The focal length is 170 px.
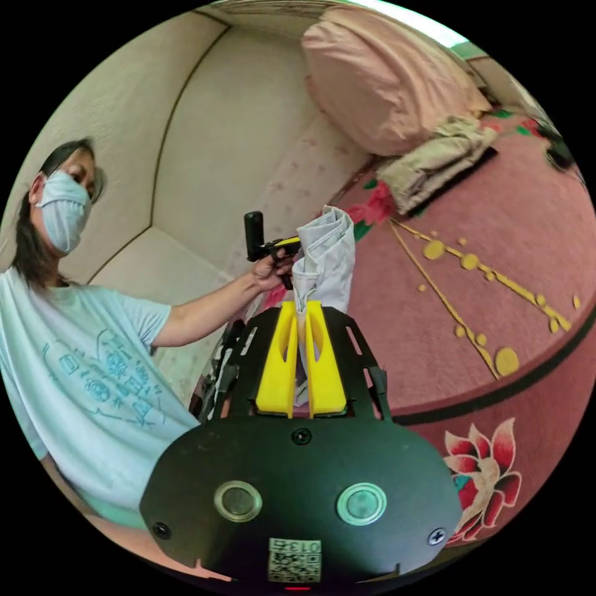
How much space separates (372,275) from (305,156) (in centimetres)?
147.3

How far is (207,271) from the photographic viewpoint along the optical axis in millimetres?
2287

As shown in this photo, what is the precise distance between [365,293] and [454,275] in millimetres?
220

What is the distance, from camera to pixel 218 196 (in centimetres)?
159.3

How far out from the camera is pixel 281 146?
3.865 ft

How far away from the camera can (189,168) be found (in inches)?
52.91

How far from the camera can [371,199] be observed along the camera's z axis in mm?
720

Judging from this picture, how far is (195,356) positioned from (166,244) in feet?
5.33

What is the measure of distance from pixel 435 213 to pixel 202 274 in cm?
256.3

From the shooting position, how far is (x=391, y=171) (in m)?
0.42

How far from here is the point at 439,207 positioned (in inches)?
12.37

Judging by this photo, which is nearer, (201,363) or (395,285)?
(395,285)

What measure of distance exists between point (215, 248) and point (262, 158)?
130.3 centimetres

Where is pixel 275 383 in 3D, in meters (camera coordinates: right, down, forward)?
(-0.010, 0.032, 0.067)

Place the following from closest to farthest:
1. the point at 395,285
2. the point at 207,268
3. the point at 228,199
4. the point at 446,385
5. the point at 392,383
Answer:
the point at 446,385, the point at 392,383, the point at 395,285, the point at 228,199, the point at 207,268

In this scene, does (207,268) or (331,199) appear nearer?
(331,199)

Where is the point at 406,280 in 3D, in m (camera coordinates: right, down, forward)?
(0.227, -0.050, 0.328)

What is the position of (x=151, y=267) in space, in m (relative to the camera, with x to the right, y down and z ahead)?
(-1.937, -0.473, 1.788)

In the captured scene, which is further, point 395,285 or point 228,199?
point 228,199

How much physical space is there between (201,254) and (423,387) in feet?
8.90

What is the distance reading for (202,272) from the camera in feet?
7.33

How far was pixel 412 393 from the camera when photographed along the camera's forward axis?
0.21m

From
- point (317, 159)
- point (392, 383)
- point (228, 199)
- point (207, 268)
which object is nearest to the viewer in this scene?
point (392, 383)
